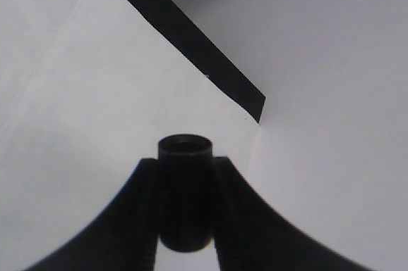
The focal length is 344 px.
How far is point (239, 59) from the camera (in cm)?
79.4
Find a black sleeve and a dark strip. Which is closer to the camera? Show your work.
Black sleeve: at (184, 191), depth ~ 10.9 cm
Dark strip: at (168, 25), depth ~ 50.9 cm
Comparison: 10.9 < 50.9
Closer: black sleeve
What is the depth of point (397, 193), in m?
0.42
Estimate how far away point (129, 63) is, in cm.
45.3
